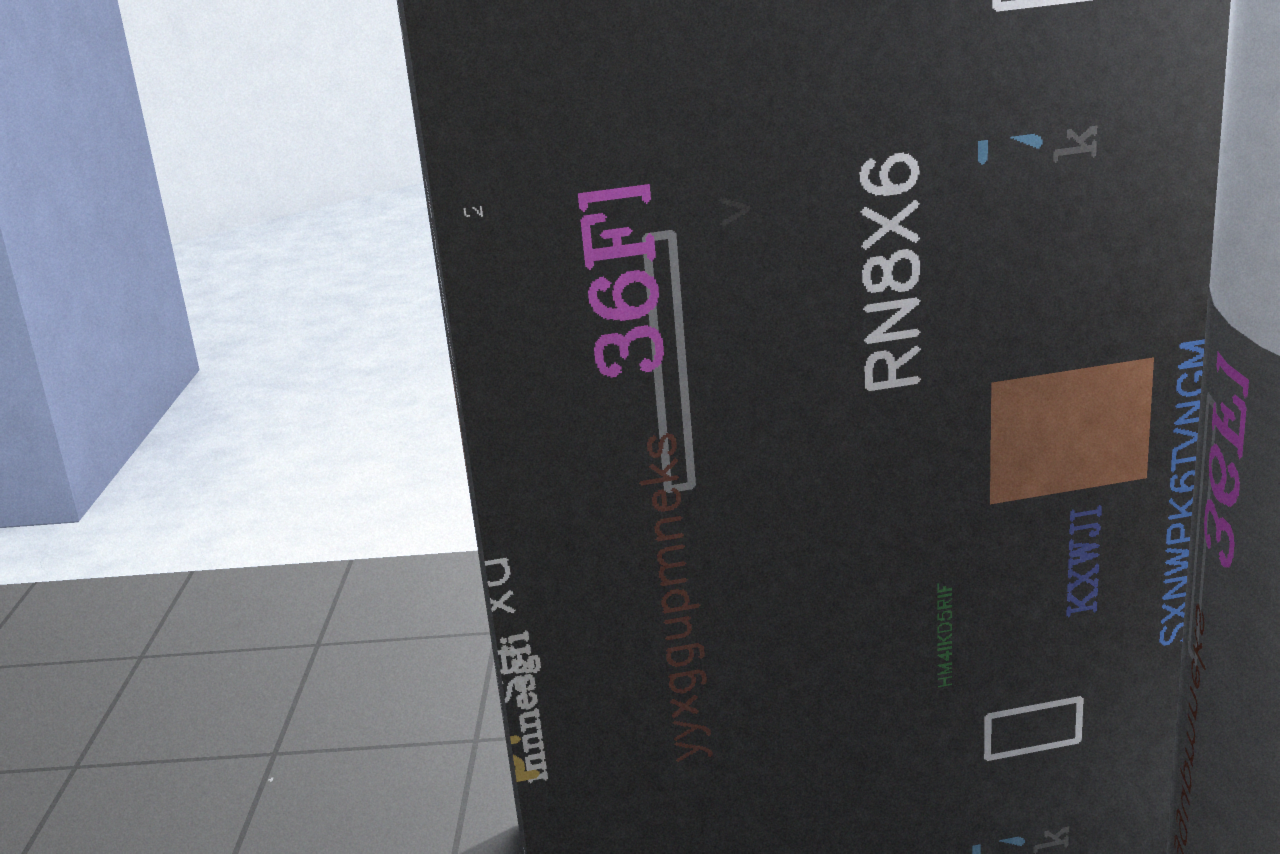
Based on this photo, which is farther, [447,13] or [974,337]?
[974,337]

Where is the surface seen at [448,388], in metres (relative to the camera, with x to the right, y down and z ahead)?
(-0.317, -0.064, 2.390)

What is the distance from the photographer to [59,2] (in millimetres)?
2093

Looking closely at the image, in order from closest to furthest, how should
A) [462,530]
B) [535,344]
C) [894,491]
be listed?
[535,344], [894,491], [462,530]

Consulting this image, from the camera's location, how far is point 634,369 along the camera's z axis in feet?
0.807

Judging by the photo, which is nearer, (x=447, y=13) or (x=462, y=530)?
(x=447, y=13)

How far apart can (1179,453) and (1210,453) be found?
0.086 meters

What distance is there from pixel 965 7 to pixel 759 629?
0.116 m

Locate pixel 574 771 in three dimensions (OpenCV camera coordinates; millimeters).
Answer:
(-12, 66, 275)

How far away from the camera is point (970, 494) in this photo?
0.268 meters

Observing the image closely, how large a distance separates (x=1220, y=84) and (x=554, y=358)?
0.123 meters

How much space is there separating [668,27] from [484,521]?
3.50 inches

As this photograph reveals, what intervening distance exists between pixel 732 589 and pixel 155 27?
10.871 ft

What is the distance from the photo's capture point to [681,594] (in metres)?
0.264

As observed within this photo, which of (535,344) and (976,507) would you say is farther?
(976,507)

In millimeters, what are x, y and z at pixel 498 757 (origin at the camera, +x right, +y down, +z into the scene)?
(-36, 85, 370)

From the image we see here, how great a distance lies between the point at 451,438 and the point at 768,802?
1.936m

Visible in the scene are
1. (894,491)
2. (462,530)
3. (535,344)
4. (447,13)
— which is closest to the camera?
(447,13)

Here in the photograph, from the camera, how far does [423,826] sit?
0.347 meters

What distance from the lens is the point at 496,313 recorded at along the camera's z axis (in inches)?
9.35

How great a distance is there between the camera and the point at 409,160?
12.239ft

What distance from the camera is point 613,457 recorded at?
0.251 metres

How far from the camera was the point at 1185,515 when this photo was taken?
27.9 cm
